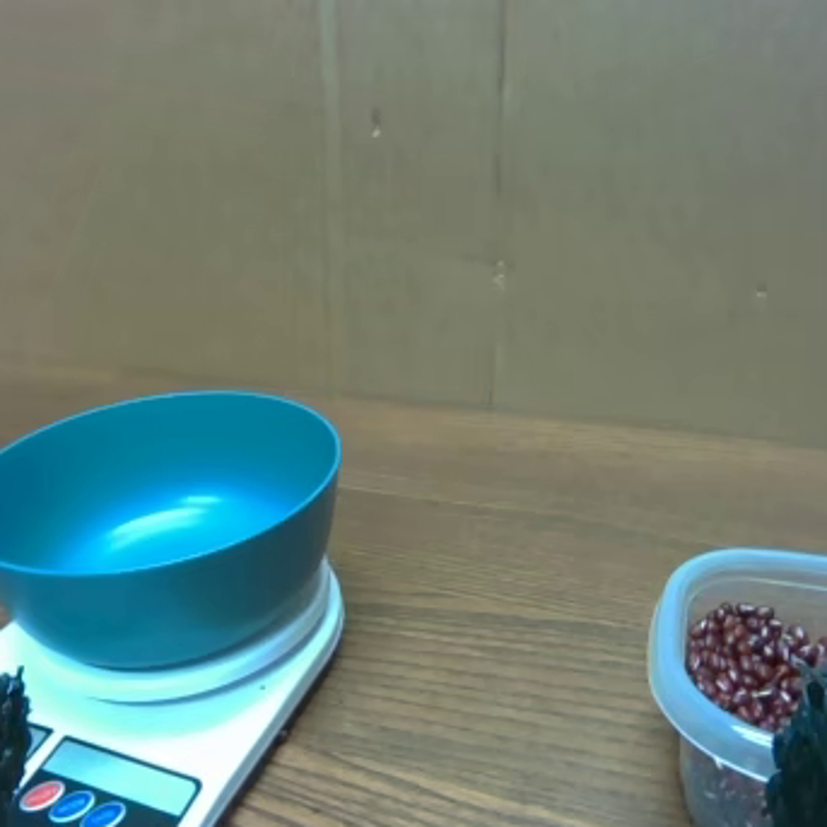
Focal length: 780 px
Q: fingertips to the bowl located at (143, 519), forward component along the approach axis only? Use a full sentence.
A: The forward distance from the fingertips along the tool axis to the bowl located at (143, 519) is 290 mm.
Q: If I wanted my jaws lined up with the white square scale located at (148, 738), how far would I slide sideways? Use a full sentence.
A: The side offset from the fingertips to the white square scale works out to 107 mm left.
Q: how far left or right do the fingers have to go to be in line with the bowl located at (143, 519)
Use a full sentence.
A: The lateral offset of the bowl located at (143, 519) from the gripper fingertips is 147 mm left.
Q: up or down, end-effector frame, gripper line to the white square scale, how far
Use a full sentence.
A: The tool-frame vertical offset from the gripper line to the white square scale comes out to 170 mm down.
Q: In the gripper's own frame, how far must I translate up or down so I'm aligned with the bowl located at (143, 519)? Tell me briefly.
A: Shift 147 mm down.
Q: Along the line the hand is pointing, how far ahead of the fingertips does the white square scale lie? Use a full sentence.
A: For the fingertips to be even with the white square scale, the arm must advance 159 mm.
